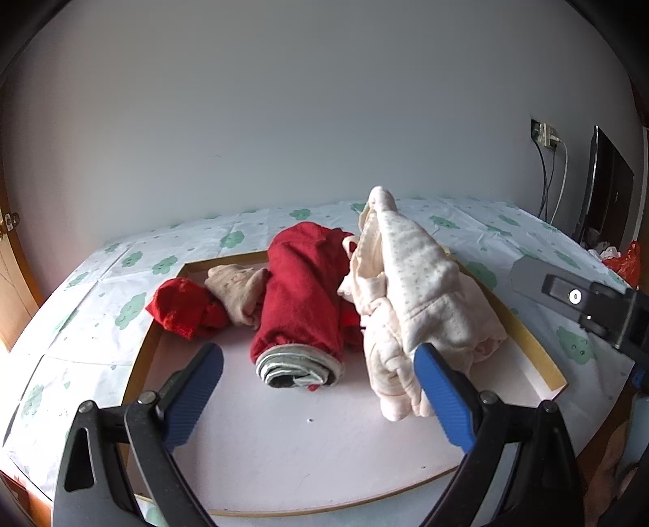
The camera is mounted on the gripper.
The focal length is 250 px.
Of the spot at pixel (301, 122) and the spot at pixel (345, 394), the camera is farther from the spot at pixel (301, 122).
In this image, the depth of the open drawer at pixel (523, 337) is roughly 14.6cm.
Depth comparison of the spot at pixel (488, 307) and the spot at pixel (119, 336): the farther is the spot at pixel (119, 336).
Of the spot at pixel (511, 191) and the spot at pixel (316, 305), the camera is closer to the spot at pixel (316, 305).
The image puts the spot at pixel (246, 394) at a depth of 15.5cm.
In the real scene, the spot at pixel (119, 336) and the open drawer at pixel (523, 337) are separated by 39.1cm, point to point.
